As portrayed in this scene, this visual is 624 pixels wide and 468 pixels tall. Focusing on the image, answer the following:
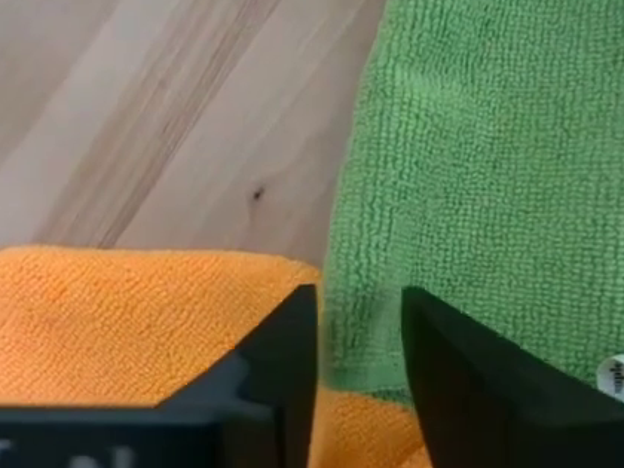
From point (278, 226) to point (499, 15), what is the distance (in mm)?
87

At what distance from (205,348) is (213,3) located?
11.0 centimetres

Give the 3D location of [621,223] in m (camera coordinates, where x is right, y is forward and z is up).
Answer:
(0.077, 0.120, 0.003)

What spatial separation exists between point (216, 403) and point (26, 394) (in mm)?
93

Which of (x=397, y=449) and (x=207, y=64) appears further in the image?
(x=207, y=64)

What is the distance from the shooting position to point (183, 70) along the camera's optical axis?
0.507 feet

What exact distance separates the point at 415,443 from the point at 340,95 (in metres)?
0.10

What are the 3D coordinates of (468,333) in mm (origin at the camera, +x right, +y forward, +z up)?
(27, 82, -17)

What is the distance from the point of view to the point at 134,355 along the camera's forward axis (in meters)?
0.13

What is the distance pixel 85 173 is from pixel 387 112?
0.10m

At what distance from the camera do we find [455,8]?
0.13 metres

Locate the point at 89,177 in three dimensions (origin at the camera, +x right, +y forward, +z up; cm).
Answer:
(-7.0, 15.1, 1.8)

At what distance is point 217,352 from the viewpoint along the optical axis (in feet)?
0.41

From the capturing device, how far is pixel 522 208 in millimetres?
128

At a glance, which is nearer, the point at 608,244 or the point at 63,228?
the point at 608,244

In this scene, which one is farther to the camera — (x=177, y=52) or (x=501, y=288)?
(x=177, y=52)

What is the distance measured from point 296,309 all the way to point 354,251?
30 mm

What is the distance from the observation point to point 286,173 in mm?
148

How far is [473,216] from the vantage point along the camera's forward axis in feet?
0.42

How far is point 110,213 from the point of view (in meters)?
0.15

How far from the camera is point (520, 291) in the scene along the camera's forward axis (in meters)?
0.12
